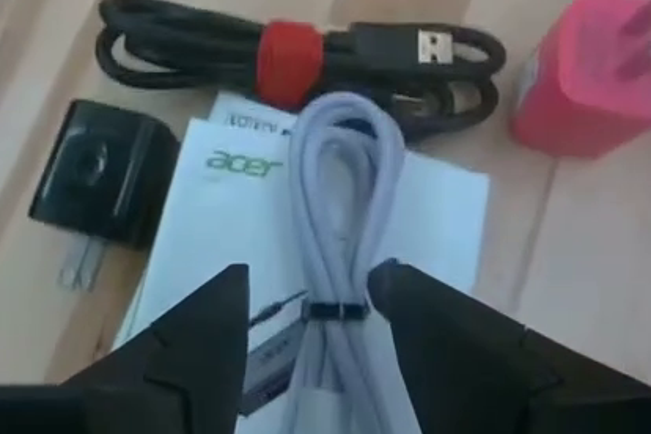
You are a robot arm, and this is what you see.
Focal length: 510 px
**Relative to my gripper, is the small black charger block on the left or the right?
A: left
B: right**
A

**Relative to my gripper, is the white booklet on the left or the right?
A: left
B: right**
A

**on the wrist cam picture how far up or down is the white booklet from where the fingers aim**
0.002 metres up.

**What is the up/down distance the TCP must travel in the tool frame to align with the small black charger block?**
0.011 metres up.

